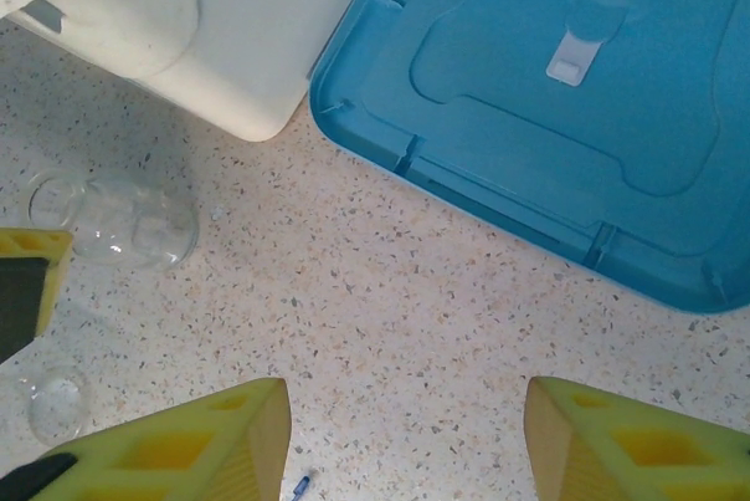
Going by the hand-eye camera, the hand must shift toward the blue lid at pixel (596, 81) up.
The axial distance from the jaws to the blue lid at pixel (596, 81) is 18.6 centimeters.
For alignment with the blue lid at pixel (596, 81), the direction of travel is right.
